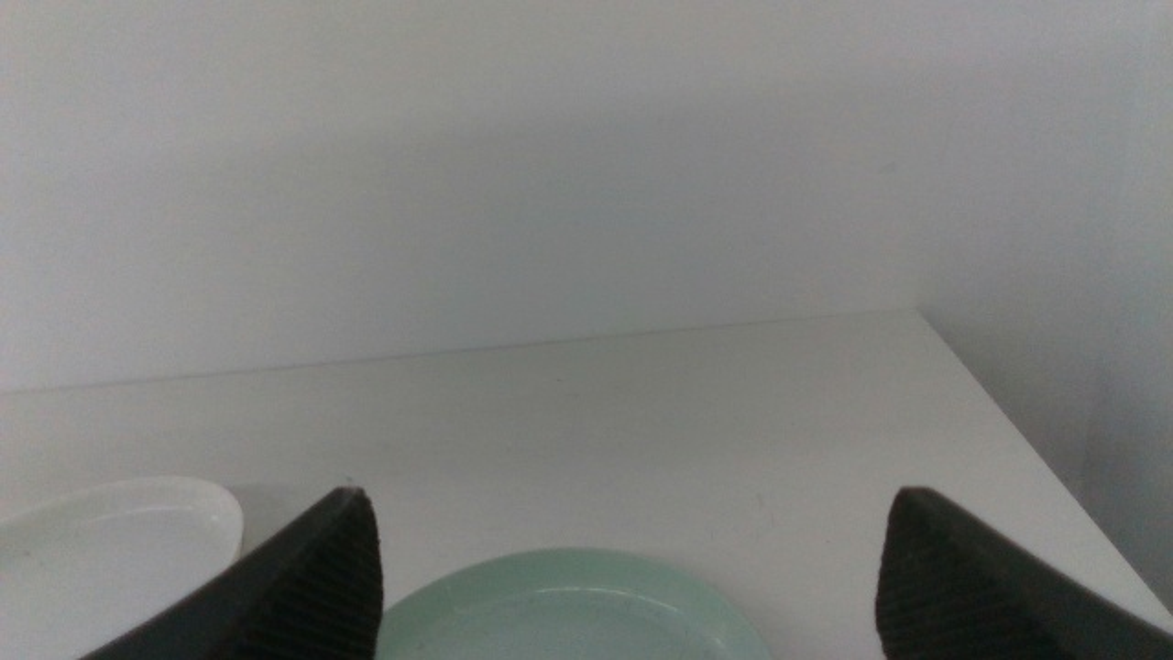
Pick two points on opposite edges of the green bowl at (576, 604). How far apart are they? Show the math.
Actual size: about 14.8 cm
Edges: (396, 604), (728, 604)
Apparent size = 728 - 396 = 332 px
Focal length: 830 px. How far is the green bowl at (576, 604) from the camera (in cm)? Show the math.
Depth = focal length * actual size / apparent size = 830 * 14.8 / 332 = 37.0 cm
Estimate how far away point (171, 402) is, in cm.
64.8
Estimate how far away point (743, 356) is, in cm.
61.0
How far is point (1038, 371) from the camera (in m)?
0.67
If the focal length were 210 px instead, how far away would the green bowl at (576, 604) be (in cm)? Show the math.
Depth = focal length * actual size / apparent size = 210 * 14.8 / 332 = 9.4 cm
